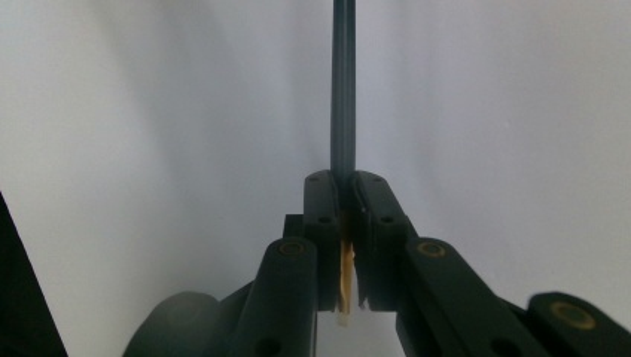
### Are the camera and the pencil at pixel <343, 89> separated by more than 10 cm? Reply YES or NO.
NO

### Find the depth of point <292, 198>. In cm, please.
The camera is 16.2 cm from point <292, 198>.

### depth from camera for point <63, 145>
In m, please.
It's 0.162 m away.

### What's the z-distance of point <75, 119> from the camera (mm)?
Close to 160 mm.

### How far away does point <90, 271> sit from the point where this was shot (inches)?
Point <90, 271> sits about 6.7 in away.

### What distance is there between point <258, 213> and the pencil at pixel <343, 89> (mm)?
Approximately 95 mm.

